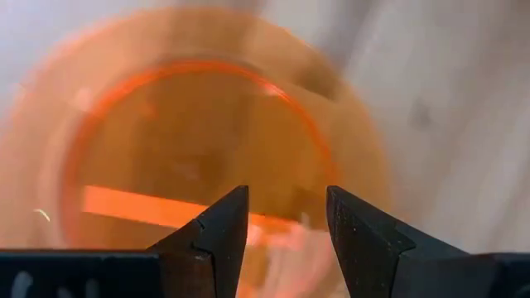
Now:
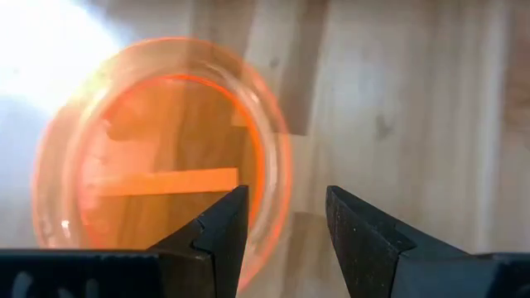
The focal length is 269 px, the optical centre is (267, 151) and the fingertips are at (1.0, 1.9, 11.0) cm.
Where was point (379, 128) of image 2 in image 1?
[419, 116]
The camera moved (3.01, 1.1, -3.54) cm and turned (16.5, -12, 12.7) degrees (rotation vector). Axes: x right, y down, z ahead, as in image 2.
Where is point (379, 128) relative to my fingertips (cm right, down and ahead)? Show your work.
Match in image 1: (419, 116)
Lens distortion: small
Corrected for the turn = (419, 116) rotated by (-16.5, 12, -12.7) degrees = (496, 150)
Parallax in x = 496 - 379 = 117 px
Pixels from centre = 496 - 267 = 229 px
Depth = (focal length * move right - pixels from centre * move ahead) / parallax = (269 * 3.01 - 229 * (-3.54)) / 117 = (809.69 - (-810.66)) / 117 = 1620.35 / 117 = 13.8 cm
Right of the camera = (x - centre x) * depth / focal length = (379 - 267) * 13.8 / 269 = 5.7 cm
Down from the camera = (y - centre y) * depth / focal length = (128 - 151) * 13.8 / 269 = -1.2 cm
Offset = (right, down, depth) - fingertips = (5.7, -1.2, 13.8) - (1.0, 1.9, 11.0) = (4.7, -3.1, 2.8) cm
Between the fingers? no
